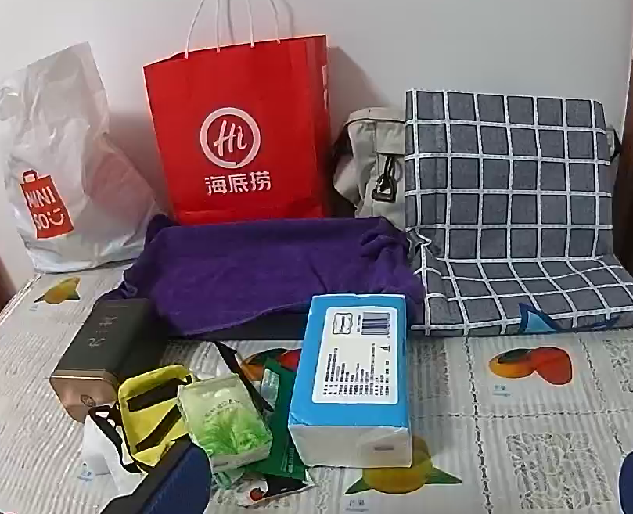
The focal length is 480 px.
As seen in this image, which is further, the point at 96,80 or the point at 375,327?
the point at 96,80

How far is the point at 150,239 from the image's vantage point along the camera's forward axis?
0.689 m

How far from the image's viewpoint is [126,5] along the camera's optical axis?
651mm

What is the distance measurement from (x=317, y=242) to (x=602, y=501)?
472mm

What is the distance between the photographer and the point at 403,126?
59.5 cm

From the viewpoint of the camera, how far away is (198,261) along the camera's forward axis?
2.151ft

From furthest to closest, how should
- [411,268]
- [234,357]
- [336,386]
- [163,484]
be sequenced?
[411,268]
[234,357]
[336,386]
[163,484]

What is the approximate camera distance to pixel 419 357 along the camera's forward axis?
451 millimetres

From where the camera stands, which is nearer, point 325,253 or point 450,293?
point 450,293

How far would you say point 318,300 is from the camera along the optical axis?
45.3cm

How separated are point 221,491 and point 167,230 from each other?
1.405ft

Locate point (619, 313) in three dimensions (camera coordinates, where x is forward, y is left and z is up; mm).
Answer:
(434, -317, -55)

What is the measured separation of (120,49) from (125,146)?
0.546 feet

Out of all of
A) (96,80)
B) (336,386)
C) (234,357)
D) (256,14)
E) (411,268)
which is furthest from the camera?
(256,14)

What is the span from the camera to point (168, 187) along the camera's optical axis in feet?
2.239

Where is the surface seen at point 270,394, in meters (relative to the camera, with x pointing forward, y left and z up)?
(0.403, 0.042, -0.117)

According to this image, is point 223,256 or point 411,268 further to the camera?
point 223,256

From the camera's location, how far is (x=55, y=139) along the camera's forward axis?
0.569m

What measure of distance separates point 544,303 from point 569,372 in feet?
0.279

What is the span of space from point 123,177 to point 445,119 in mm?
447

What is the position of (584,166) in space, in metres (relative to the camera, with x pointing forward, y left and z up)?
(0.535, -0.333, 0.124)

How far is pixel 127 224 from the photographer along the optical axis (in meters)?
0.666

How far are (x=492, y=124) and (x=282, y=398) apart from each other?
0.400 meters
